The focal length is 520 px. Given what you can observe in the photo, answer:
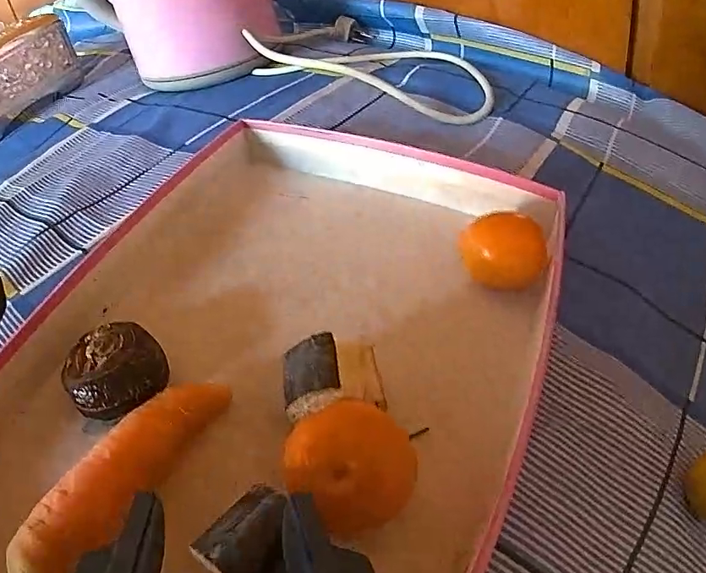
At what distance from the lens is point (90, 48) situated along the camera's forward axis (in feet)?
2.023

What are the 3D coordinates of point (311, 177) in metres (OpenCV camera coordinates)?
(-0.022, -0.063, 0.299)

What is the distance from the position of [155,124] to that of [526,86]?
0.304 metres

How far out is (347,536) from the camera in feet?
0.509

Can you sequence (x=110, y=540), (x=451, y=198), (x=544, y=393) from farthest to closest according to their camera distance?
(x=451, y=198), (x=544, y=393), (x=110, y=540)

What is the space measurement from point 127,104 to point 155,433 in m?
0.374

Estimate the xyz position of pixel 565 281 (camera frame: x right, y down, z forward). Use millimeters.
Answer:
(108, -6, 249)

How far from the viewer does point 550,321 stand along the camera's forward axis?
0.615 feet

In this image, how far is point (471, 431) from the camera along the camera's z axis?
0.185 metres

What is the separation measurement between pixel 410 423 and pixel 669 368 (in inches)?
5.31

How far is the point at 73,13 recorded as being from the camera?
707 millimetres

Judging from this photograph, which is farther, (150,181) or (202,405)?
(150,181)

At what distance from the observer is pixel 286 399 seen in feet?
0.561

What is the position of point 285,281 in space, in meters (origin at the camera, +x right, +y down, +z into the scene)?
(-0.031, -0.003, 0.240)

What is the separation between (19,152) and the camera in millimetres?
394

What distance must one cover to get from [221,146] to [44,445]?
0.189 m

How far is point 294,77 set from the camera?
16.97 inches

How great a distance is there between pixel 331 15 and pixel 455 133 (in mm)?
272

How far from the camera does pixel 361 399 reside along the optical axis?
16.0 cm

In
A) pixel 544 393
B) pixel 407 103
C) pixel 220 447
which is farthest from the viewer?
pixel 407 103

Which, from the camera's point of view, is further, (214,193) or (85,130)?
(85,130)

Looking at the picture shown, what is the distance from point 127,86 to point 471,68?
328 millimetres

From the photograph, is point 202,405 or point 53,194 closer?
point 202,405
